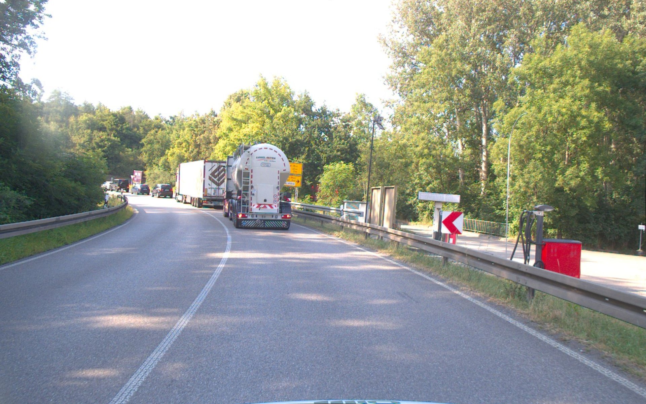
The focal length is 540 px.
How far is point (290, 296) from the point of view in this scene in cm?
837

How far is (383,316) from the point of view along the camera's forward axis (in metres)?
7.07

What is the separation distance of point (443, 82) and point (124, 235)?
123 ft

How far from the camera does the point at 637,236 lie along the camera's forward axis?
1616 inches

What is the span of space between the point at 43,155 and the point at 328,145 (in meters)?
37.4

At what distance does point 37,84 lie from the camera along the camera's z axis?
83.3 ft

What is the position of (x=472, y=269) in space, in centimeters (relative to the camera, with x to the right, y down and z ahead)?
(275, 128, 1034)

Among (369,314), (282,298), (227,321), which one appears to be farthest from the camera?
(282,298)

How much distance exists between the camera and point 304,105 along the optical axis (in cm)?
5605

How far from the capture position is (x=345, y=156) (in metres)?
54.9

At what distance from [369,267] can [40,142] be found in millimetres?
14618

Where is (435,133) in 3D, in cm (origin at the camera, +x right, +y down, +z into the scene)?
(1036, -597, 5253)

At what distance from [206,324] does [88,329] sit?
51.5 inches

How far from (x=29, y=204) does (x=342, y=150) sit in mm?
40171

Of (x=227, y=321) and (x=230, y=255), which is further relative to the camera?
(x=230, y=255)

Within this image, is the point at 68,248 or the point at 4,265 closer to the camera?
the point at 4,265

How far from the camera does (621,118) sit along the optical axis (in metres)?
38.6

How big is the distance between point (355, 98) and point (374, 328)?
5967 centimetres

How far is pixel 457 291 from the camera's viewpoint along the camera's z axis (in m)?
9.24

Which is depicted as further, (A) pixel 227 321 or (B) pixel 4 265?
(B) pixel 4 265

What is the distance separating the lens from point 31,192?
68.2 ft

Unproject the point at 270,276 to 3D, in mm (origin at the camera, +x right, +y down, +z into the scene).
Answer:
(-1095, 1402, 10312)

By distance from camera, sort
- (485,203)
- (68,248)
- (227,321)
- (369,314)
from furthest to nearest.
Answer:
(485,203) > (68,248) > (369,314) > (227,321)
